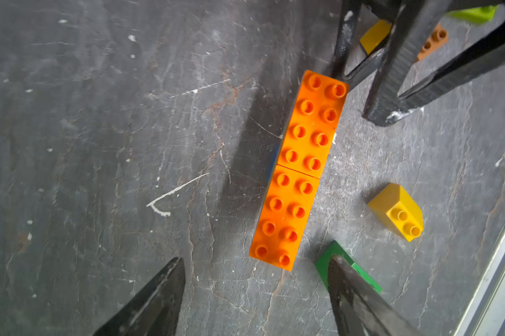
You're looking through the wrist camera. How would you move to aim straight at the green brick at 478,15 (centimeters)? No need to be exact. right by 21, up by 12
how far is the orange brick at 293,186 away from the gripper tips
Measure in centimeters. No need to be exact. Digits only. 5
How far away is the small yellow lego brick at 397,211 from the hand's fingertips (centimeters)? No need to be exact. Digits only. 13
Along the gripper's pointing direction, would the green brick at 478,15 lie beyond a 25 cm advance? Return a boolean. false
